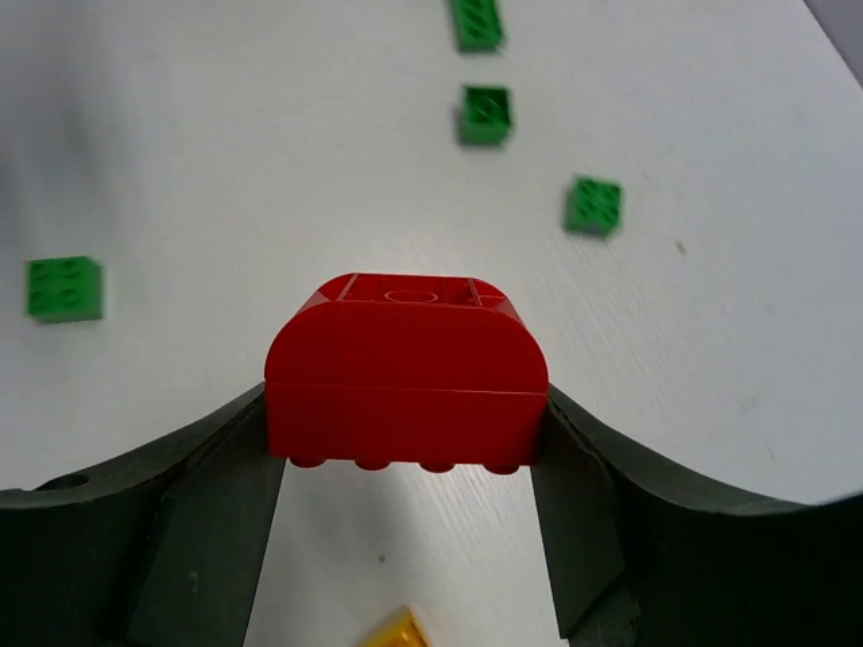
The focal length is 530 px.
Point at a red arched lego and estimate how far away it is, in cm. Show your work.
Location: (414, 370)
Endpoints: (266, 367), (547, 378)
Size in pixels = √((547 - 266)² + (378 - 367)²) = 281 px
Physical size ≈ 6.2 cm
Depth = focal length · physical size / size in pixels = 530 · 6.2 / 281 = 11.7 cm
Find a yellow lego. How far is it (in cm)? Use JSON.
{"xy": [406, 623], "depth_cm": 27.0}
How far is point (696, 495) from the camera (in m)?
0.070
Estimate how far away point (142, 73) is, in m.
0.342
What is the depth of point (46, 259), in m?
0.286
